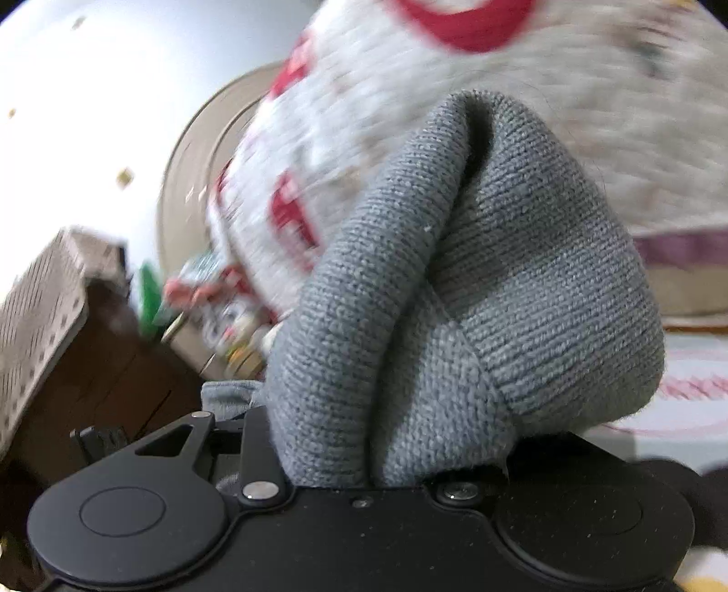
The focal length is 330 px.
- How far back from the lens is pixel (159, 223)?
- roughly 114.9 cm
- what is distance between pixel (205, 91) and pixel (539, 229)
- roughly 177.5 cm
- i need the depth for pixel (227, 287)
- roughly 95.6 cm
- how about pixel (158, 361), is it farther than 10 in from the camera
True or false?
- true
